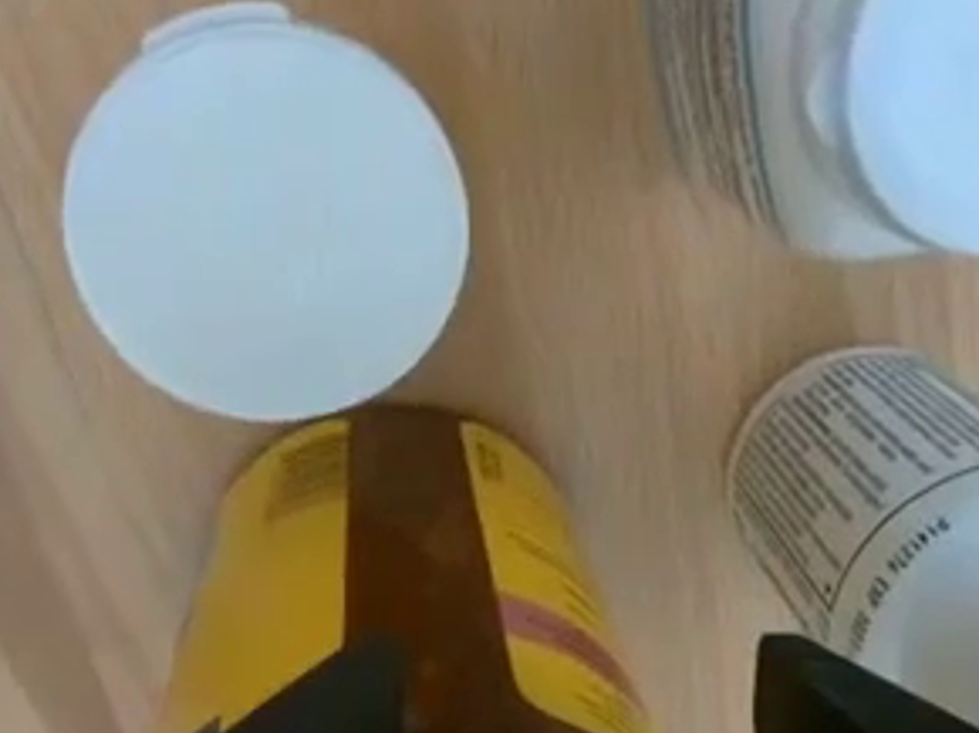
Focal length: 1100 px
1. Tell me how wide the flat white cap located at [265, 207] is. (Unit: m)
It's about 0.044m across.
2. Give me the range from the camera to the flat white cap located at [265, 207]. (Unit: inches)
It's roughly 4.7in from the lens.
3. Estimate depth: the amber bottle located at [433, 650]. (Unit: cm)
The camera is 12.8cm from the amber bottle located at [433, 650].
